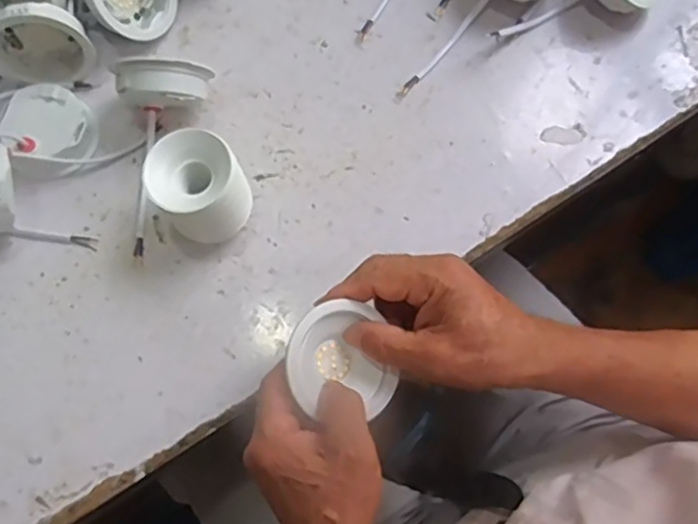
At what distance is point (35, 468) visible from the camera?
1.398ft

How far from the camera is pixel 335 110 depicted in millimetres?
506

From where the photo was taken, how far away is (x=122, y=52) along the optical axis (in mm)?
516

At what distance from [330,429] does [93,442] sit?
175 millimetres

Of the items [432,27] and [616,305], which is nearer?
[432,27]

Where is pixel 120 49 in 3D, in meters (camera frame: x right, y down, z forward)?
(-0.178, -0.165, 0.515)

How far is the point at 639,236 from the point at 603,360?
0.864m

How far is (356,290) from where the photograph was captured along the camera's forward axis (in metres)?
0.393

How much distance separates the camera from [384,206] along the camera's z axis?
0.482 m

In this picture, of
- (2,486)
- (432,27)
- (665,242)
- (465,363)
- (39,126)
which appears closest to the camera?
(465,363)

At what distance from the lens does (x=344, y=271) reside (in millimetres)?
466

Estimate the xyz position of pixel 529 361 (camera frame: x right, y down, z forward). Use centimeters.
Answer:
(10.3, 5.7, 37.6)

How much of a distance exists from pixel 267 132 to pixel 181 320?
15.4 centimetres

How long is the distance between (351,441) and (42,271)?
0.846ft

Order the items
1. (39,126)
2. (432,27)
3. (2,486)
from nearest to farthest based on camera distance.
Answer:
(2,486)
(39,126)
(432,27)

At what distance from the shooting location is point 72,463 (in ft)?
1.403

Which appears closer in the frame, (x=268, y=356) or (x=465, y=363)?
(x=465, y=363)

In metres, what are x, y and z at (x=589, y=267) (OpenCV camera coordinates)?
(0.448, 0.010, 1.231)

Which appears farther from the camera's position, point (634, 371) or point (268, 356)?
point (268, 356)

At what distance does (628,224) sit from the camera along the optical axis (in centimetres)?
115.2

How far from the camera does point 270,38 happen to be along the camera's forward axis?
522 millimetres

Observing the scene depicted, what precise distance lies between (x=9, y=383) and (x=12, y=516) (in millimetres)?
84

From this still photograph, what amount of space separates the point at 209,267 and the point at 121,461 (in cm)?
14.0
